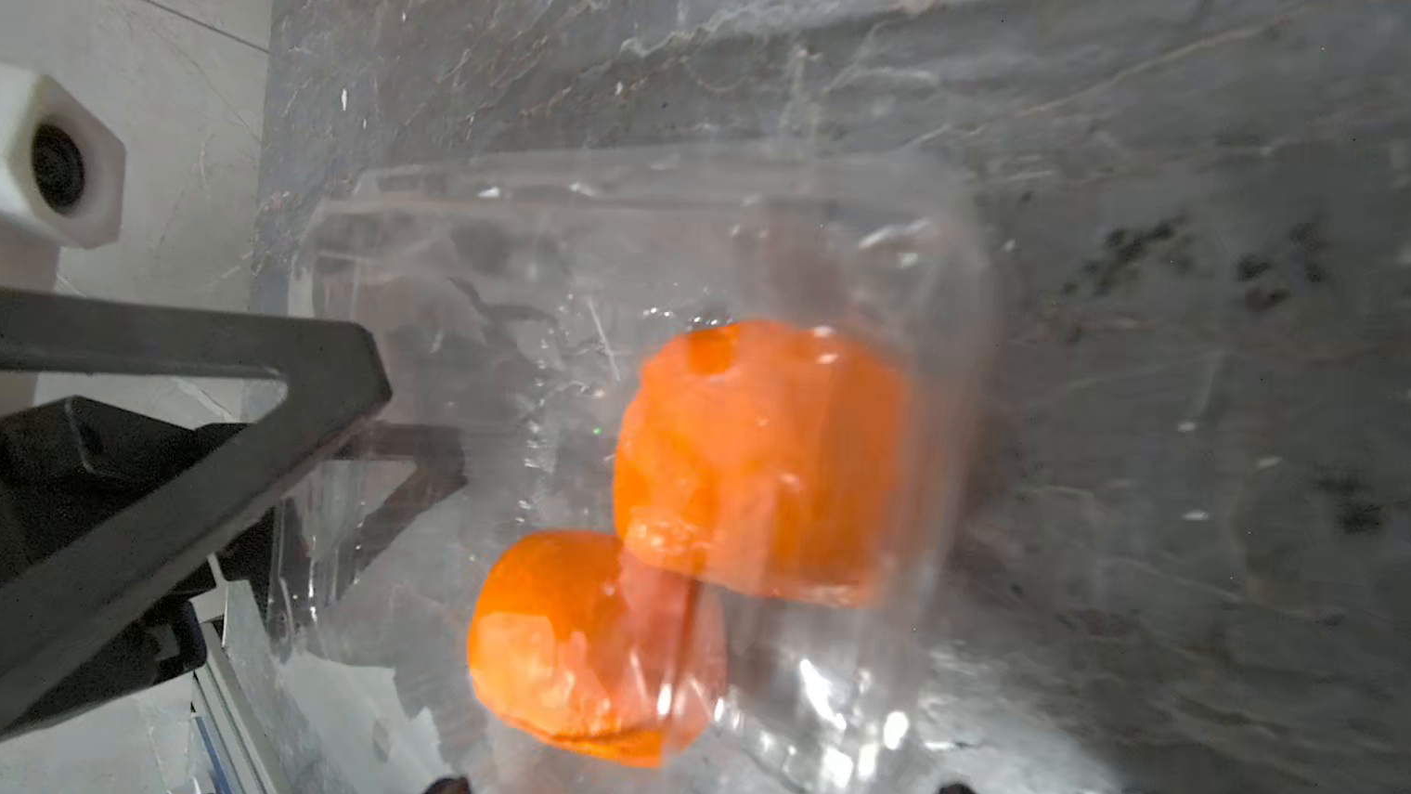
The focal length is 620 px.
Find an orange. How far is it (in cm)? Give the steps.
Location: (594, 632)
Edge pixels: (551, 743), (642, 561)
Size in pixels = sqrt((642 - 551)^2 + (743 - 561)^2) = 203 px
Actual size ≈ 3.9 cm
Depth = focal length * actual size / size in pixels = 620 * 3.9 / 203 = 11.9 cm
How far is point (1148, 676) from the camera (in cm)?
10.3
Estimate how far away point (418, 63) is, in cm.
26.7
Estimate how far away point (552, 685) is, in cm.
12.4
